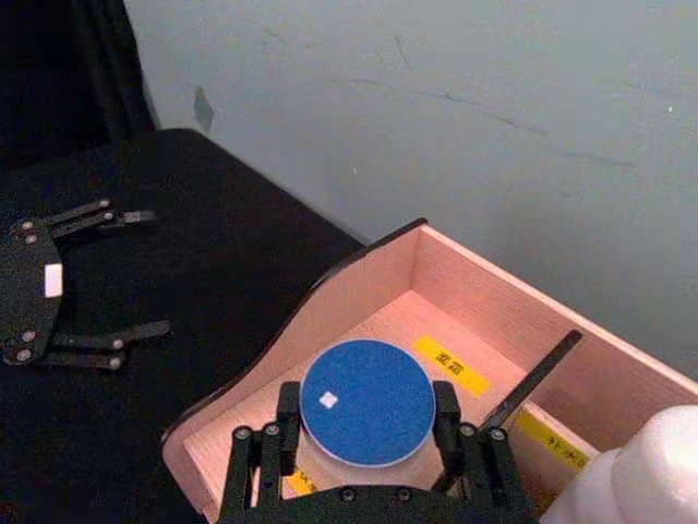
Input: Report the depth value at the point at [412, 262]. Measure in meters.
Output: 0.284m
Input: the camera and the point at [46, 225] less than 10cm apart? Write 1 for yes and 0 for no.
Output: 0
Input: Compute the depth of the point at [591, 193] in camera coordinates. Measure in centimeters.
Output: 27.2cm
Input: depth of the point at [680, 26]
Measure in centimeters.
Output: 20.6cm
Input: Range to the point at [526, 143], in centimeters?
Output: 29.0cm
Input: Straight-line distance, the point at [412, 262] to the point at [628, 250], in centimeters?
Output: 13.6cm
